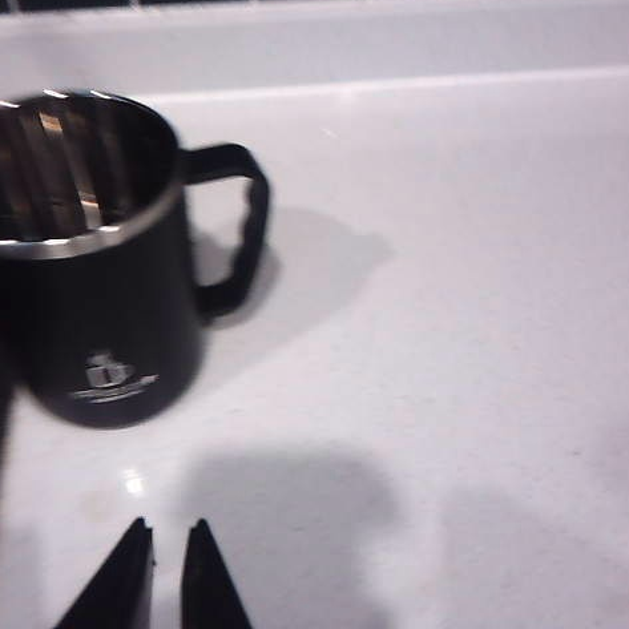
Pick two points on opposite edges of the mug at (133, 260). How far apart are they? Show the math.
Actual size: about 12.6 cm
Edge pixels: (48, 90), (192, 375)
Apparent size = sqrt((192 - 48)^2 + (375 - 90)^2) = 319 px
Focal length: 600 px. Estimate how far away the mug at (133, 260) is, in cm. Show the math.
Distance = focal length * actual size / apparent size = 600 * 12.6 / 319 = 23.7 cm
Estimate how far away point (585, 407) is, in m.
0.26
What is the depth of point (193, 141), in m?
0.40
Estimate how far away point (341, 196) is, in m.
0.36
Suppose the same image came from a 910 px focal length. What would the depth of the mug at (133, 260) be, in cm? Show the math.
Distance = focal length * actual size / apparent size = 910 * 12.6 / 319 = 35.9 cm
